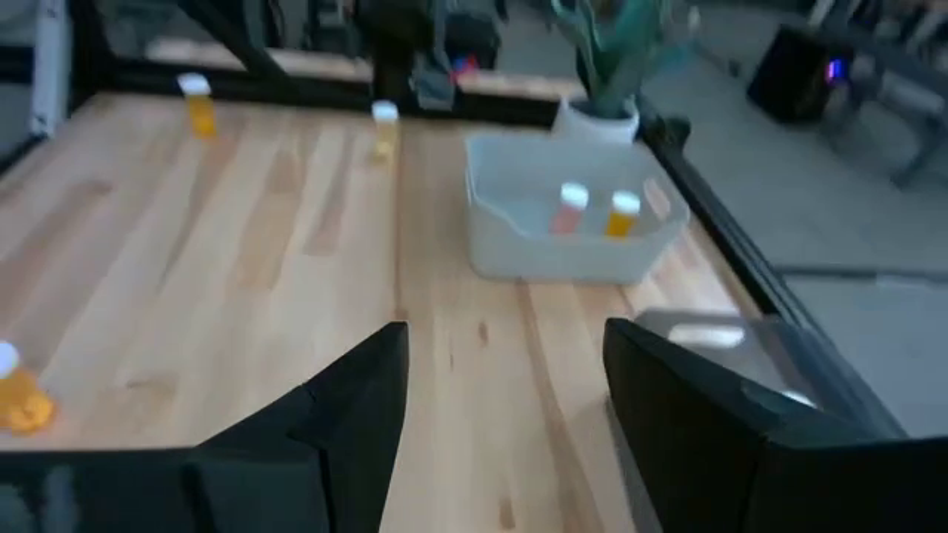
Prompt: Identify whether the round white cap located at (627, 205) is left or right of the gripper in the image. Format: JSON
Response: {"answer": "right"}

Prompt: Would you say the bottle located at (27, 407) is left or right of the gripper? Format: JSON
Response: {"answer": "left"}

Prompt: How much approach distance remains between the fingertips and the bottle located at (27, 407)? In m, please. Format: JSON
Response: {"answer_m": 0.135}

Prompt: What distance is the round white cap located at (627, 205) from the camera at? In m, please. Format: JSON
Response: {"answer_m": 0.449}

